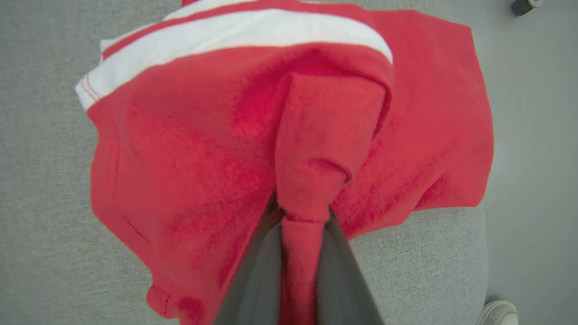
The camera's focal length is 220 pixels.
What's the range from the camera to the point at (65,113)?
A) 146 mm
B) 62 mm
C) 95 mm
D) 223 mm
A)

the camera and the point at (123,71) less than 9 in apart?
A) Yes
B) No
A)

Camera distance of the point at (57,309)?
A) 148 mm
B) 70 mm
A)

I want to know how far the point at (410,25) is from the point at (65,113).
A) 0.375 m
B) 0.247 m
B)

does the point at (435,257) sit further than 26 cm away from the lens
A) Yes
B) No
B)

